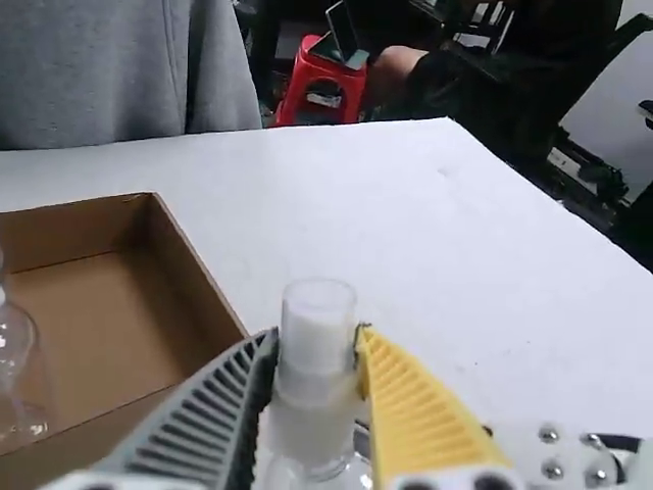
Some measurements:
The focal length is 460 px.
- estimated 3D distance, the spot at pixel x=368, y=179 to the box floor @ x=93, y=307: 31.9 cm
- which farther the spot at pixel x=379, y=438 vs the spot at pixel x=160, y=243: the spot at pixel x=160, y=243
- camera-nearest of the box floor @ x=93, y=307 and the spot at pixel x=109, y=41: the box floor @ x=93, y=307
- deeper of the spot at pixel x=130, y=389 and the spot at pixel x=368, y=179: the spot at pixel x=368, y=179
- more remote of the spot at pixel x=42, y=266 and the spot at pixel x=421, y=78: the spot at pixel x=421, y=78
